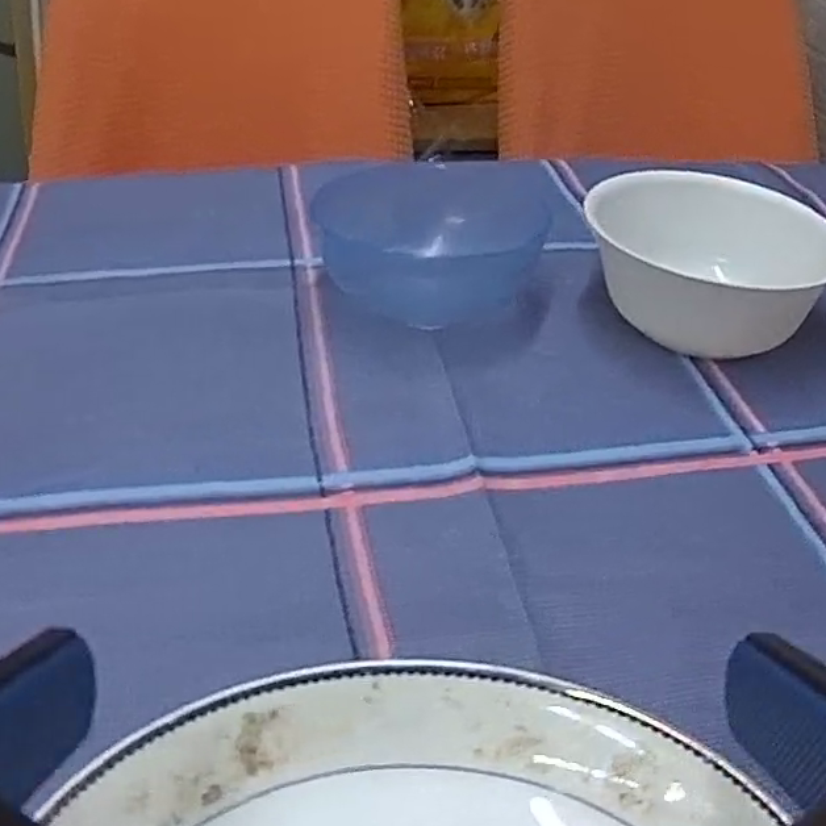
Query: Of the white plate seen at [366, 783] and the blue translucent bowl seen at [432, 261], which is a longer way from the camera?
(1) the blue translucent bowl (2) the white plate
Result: 1
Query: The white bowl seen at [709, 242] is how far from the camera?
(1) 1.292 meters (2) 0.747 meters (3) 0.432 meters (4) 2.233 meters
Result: 3
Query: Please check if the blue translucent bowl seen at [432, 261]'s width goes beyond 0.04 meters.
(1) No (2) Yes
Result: 2
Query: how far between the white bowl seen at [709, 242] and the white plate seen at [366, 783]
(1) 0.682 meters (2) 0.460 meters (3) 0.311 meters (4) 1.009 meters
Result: 3
